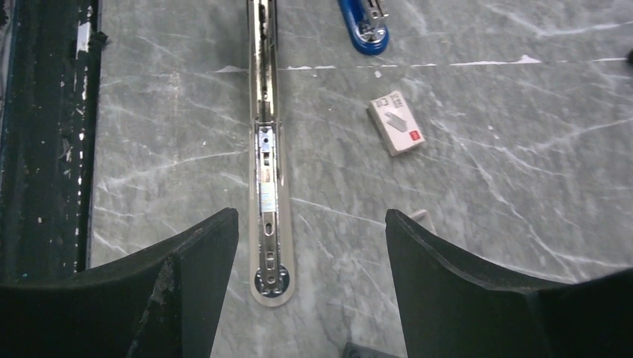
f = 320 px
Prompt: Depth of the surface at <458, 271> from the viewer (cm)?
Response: Estimated at 7.7 cm.

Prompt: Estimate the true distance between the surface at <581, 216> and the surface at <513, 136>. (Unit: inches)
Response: I'd say 3.9 in.

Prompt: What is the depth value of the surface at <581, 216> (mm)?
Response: Roughly 306 mm.

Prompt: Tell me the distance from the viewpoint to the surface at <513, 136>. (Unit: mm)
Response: 316 mm or so.

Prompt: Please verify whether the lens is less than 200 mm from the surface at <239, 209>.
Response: no

